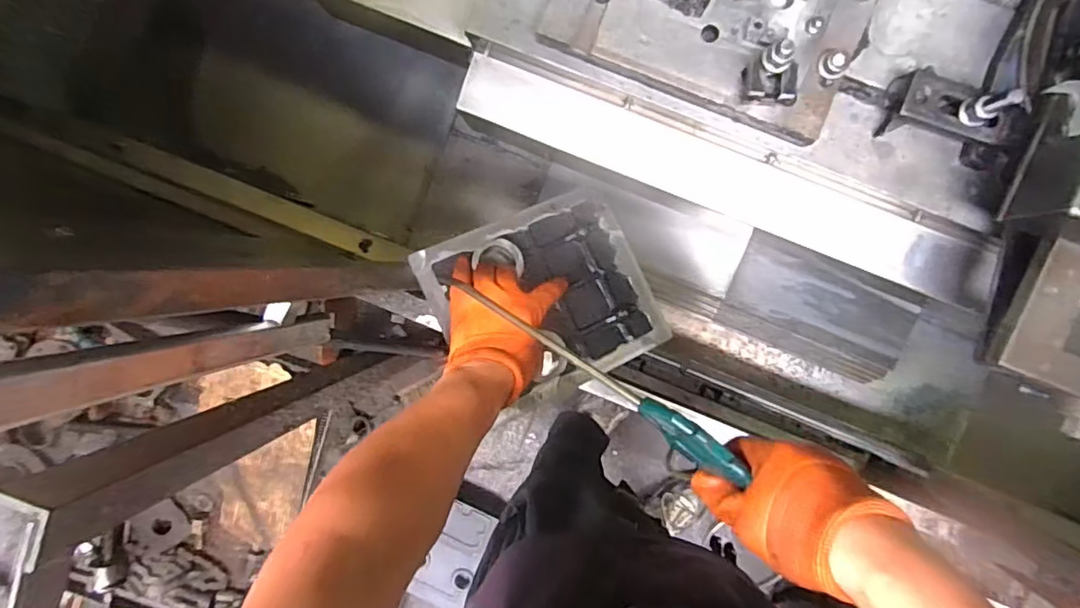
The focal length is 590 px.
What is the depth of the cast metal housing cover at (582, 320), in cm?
68.4
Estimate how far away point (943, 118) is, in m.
0.590
